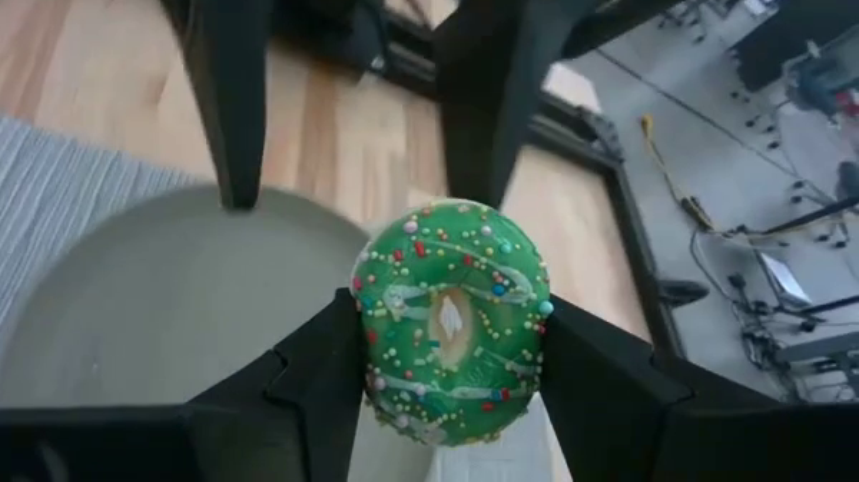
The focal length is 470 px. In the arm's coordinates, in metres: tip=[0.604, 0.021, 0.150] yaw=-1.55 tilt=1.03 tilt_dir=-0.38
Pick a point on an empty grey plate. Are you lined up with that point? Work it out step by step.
Empty grey plate: pixel (143, 303)
Going straight down, the gripper lands at: (447, 305)
Offset right in the picture ≈ -0.055 m
Offset up in the picture ≈ 0.040 m
Picture right, in the arm's axes = (cos(yaw), sin(yaw)) = (cos(-1.55), sin(-1.55)) = (0.021, -1.000)
Picture up, in the arm's axes = (-sin(yaw), cos(yaw)) = (1.000, 0.021)
Move = offset right × picture right + offset up × picture up = -0.055 × (0.021, -1.000) + 0.040 × (1.000, 0.021) = (0.039, 0.056) m
Goal = tip + move = (0.604, 0.021) + (0.039, 0.056) = (0.643, 0.077) m
Distance to move = √(0.039² + 0.056²) = 0.068 m
Lined up (within 0.02 m)? 0.068 ≥ 0.02, so no
